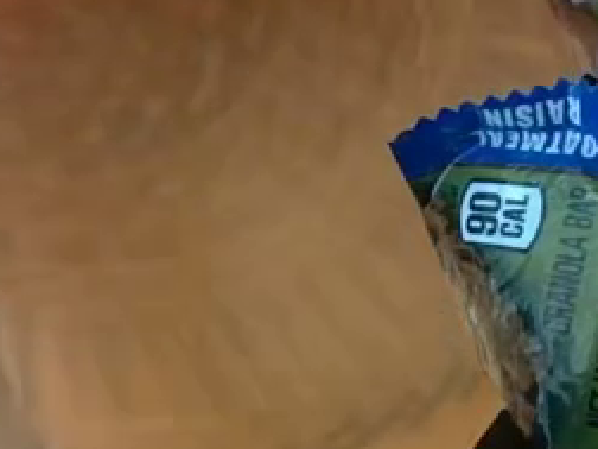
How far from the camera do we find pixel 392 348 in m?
0.24

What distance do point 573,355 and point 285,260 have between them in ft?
0.55

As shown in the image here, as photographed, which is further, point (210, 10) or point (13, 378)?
point (13, 378)

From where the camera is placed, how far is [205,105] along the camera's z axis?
233mm

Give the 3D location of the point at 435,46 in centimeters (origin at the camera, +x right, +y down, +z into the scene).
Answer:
(3.7, -4.8, 21.1)

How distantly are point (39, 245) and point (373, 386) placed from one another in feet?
0.36

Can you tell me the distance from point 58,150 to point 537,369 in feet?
0.65

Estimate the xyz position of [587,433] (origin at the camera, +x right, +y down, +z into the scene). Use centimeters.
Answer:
(2.9, 2.1, 7.4)

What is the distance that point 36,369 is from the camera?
277 mm

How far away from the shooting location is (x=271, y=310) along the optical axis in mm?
247

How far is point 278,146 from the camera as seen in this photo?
0.754 ft

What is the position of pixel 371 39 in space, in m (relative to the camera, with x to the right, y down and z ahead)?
(0.020, -0.050, 0.215)

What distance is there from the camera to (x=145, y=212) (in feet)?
0.81

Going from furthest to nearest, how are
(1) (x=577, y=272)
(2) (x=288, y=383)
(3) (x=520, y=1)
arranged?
(2) (x=288, y=383), (3) (x=520, y=1), (1) (x=577, y=272)

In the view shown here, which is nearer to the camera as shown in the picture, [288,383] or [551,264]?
[551,264]

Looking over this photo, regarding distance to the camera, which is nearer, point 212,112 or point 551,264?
point 551,264

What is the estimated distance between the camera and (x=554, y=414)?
2.96 inches

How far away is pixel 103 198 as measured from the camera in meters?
0.25

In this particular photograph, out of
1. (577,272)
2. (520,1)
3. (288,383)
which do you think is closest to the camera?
(577,272)

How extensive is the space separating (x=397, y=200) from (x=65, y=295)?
0.365 feet

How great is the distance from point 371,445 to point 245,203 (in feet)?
0.30

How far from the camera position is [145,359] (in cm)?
26.4

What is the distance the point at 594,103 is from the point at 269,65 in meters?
0.16
